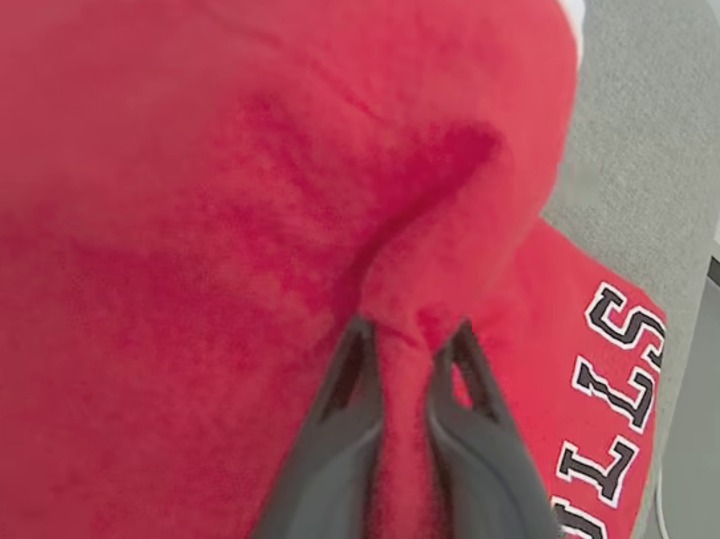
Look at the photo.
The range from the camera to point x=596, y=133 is 29.5cm.
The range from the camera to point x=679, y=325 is 31.5cm.
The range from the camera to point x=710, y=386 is 86.4cm.
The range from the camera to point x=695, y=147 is 34.5cm.
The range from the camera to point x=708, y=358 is 85.8cm.
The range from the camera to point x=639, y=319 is 27.8cm.
